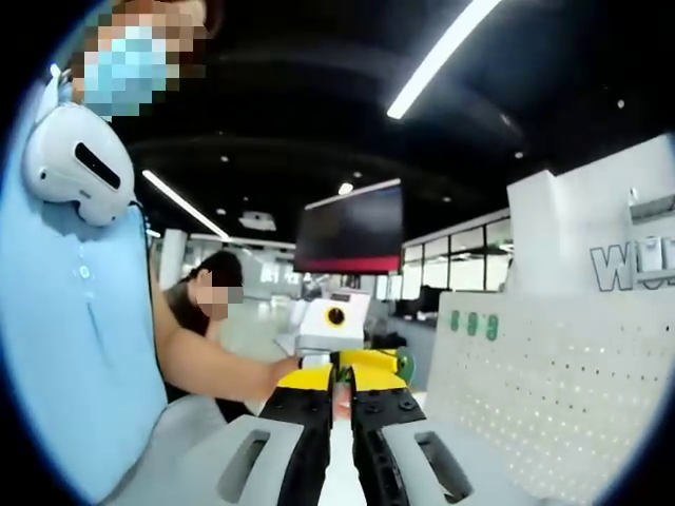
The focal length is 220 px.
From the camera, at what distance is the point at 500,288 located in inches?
87.09

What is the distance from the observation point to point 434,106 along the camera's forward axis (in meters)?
1.605

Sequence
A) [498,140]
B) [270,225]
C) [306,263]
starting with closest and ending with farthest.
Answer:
[306,263]
[498,140]
[270,225]

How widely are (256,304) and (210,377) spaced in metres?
4.774

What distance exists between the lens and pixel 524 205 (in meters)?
2.010

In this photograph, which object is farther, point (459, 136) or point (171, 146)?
point (171, 146)

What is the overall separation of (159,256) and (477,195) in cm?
722.1

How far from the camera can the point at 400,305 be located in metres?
3.001

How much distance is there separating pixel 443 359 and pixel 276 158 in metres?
2.868

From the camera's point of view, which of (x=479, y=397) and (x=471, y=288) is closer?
(x=479, y=397)

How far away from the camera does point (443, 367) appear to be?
15.81 inches

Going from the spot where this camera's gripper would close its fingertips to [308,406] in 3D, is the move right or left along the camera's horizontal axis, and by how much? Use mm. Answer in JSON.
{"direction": "left", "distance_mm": 23}

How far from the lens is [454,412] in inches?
12.87

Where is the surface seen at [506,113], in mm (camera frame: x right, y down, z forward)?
(1581, -1413, 1328)

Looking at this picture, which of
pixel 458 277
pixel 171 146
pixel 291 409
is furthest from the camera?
pixel 458 277

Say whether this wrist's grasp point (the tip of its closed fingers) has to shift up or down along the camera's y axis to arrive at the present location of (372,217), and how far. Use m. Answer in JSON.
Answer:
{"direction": "up", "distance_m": 0.217}

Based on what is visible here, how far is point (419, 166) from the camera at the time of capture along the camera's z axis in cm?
255.4

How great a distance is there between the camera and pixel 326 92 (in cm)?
159.9

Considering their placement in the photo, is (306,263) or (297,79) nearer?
(306,263)

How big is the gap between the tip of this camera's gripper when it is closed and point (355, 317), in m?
0.136

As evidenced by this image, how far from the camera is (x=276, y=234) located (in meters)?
5.231

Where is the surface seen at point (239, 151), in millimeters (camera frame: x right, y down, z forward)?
(-1277, -1392, 2379)

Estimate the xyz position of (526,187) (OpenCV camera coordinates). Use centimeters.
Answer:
(231.8, -92.7, 195.9)

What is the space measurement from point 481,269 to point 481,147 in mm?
2353

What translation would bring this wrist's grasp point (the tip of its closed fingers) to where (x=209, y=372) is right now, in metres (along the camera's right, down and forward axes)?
(-0.201, 0.105, 0.125)

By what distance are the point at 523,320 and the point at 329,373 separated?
0.306 metres

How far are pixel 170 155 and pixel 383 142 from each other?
293.0 cm
